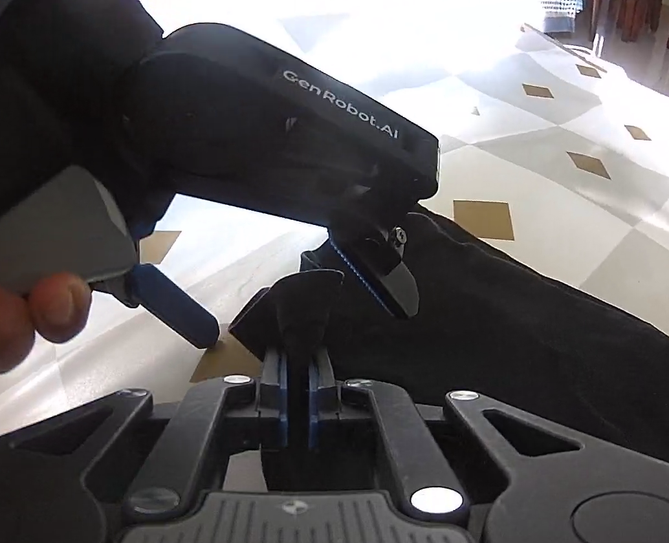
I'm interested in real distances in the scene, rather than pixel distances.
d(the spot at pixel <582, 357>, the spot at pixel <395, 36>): 567 mm.
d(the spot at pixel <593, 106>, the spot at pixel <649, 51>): 2381 mm.
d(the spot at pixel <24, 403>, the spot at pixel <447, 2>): 834 mm.
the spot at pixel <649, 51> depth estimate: 2133 mm.
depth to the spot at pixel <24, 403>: 214 mm.
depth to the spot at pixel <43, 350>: 257 mm.
